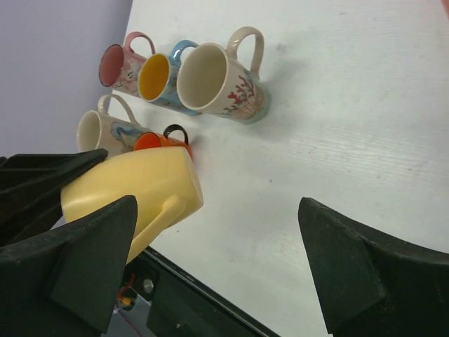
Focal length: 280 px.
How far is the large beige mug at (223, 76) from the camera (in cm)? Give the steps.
Actual size: about 12.4 cm
Edges: (177, 81), (258, 73)
Apparent size = sqrt((258 - 177)^2 + (81 - 73)^2) = 81 px
Distance from the camera = focal length * actual size / apparent size = 280 * 12.4 / 81 = 42.9 cm
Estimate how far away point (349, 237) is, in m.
0.090
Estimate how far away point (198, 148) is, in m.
0.548
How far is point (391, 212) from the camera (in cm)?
34.6
